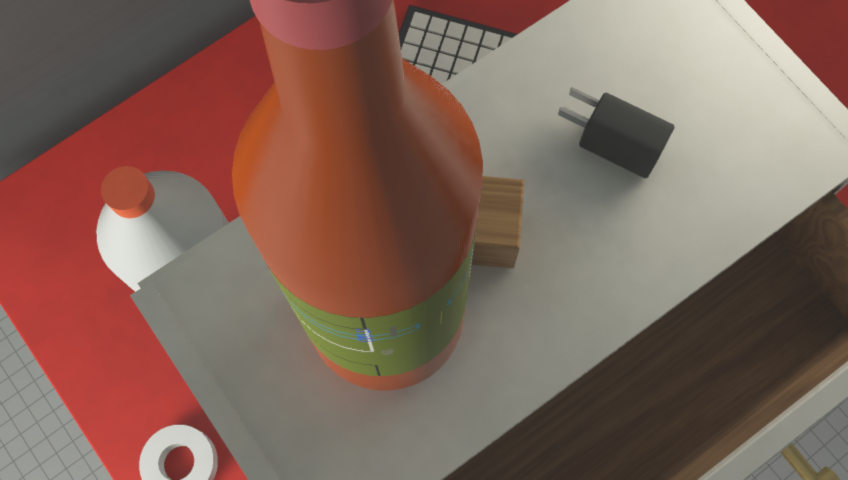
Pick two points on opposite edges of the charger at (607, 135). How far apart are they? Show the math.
Actual size ~ 3.0 cm
Endpoints: (598, 155), (625, 101)
Size in the image = sqrt((625 - 598)**2 + (155 - 101)**2) = 60 px
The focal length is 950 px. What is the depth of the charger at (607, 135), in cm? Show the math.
Distance from the camera = focal length * actual size / size in the image = 950 * 3.0 / 60 = 47.5 cm
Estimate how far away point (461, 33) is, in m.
0.970
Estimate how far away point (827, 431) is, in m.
1.693
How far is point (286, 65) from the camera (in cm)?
20.2
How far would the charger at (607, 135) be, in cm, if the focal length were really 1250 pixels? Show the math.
Distance from the camera = focal length * actual size / size in the image = 1250 * 3.0 / 60 = 62.5 cm
